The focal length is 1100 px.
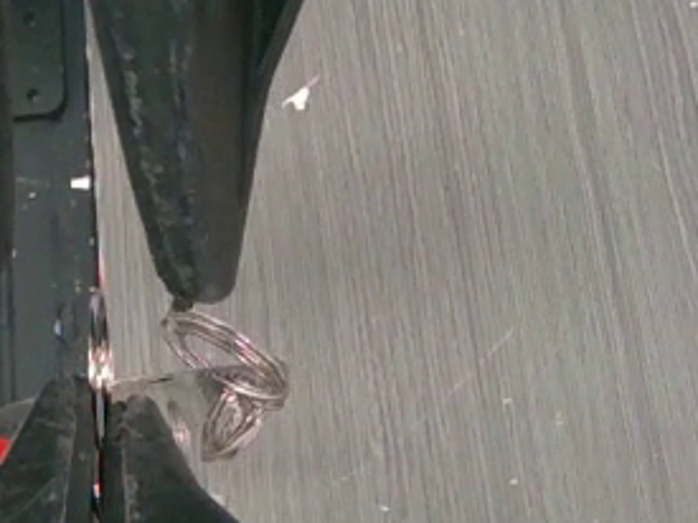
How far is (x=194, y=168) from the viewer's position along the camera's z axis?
120mm

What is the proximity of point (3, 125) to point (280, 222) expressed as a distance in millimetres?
364

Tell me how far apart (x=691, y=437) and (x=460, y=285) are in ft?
0.375

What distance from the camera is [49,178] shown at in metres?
0.502

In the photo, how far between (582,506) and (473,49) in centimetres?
21.2

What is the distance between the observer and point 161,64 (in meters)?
0.112

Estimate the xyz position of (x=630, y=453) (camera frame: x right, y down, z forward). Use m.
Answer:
(0.116, 0.082, 0.498)

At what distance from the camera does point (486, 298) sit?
509mm

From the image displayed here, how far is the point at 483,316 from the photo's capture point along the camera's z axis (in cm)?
50.7

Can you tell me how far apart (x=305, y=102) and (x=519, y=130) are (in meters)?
0.098

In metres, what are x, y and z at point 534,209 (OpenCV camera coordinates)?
(0.080, -0.023, 0.522)

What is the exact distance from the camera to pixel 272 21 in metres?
0.145

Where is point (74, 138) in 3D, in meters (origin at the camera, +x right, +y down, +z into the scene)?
(-0.130, -0.059, 0.508)

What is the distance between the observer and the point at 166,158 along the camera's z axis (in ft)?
0.389

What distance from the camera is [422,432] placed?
49.2cm

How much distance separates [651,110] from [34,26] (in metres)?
0.290

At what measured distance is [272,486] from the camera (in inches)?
18.89

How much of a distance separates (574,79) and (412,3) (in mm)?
83
